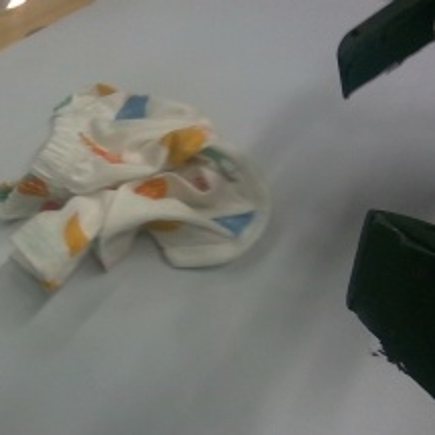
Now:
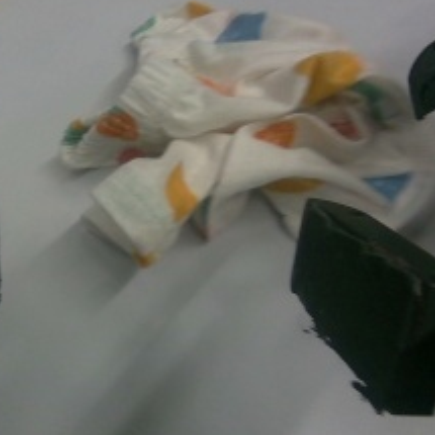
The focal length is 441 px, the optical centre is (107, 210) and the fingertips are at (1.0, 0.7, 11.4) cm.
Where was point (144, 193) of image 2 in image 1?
[47, 236]
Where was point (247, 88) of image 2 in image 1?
[131, 154]
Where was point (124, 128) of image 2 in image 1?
[37, 188]
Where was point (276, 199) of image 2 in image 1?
[157, 236]
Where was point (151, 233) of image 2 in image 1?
[52, 265]
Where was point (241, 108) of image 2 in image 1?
[121, 171]
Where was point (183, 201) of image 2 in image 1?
[77, 241]
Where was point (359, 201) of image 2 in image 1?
[212, 235]
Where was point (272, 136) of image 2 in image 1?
[149, 190]
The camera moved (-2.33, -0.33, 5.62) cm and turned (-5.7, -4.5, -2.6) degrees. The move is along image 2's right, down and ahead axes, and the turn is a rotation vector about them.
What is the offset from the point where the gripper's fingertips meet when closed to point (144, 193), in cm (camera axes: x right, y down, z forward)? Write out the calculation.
In image 1: (47, 236)
Lens distortion: small
Corrected for the turn = (47, 236) rotated by (5.7, 4.5, 2.6) degrees = (82, 190)
Disparity in x = 82 - 144 = -62 px
Pixels from centre = 82 - 107 = -25 px
Depth = (focal length * move right - pixels from centre * move ahead) / disparity = (441 * (-2.33) - (-25) * 5.62) / (-62) = (-1027.53 - (-140.5)) / (-62) = -887.03 / (-62) = 14.3 cm
Right of the camera = (x - centre x) * depth / focal length = (144 - 107) * 14.3 / 441 = 1.2 cm
Down from the camera = (y - centre y) * depth / focal length = (193 - 210) * 14.3 / 441 = -0.6 cm
From the fingertips = (right, down, depth) - fingertips = (1.2, -0.6, 14.3) - (1.0, 0.7, 11.4) = (0.2, -1.3, 2.9) cm
Between the fingers? no
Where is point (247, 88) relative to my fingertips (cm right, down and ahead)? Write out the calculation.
In image 1: (131, 154)
Lens distortion: small
Corrected for the turn = (131, 154) rotated by (5.7, 4.5, 2.6) degrees = (170, 110)
Disparity in x = 170 - 247 = -77 px
Pixels from centre = 170 - 107 = 63 px
Depth = (focal length * move right - pixels from centre * move ahead) / disparity = (441 * (-2.33) - 63 * 5.62) / (-77) = (-1027.53 - 354.06) / (-77) = -1381.59 / (-77) = 17.9 cm
Right of the camera = (x - centre x) * depth / focal length = (247 - 107) * 17.9 / 441 = 5.7 cm
Down from the camera = (y - centre y) * depth / focal length = (88 - 210) * 17.9 / 441 = -5.0 cm
From the fingertips = (right, down, depth) - fingertips = (5.7, -5.0, 17.9) - (1.0, 0.7, 11.4) = (4.7, -5.7, 6.5) cm
Between the fingers? no
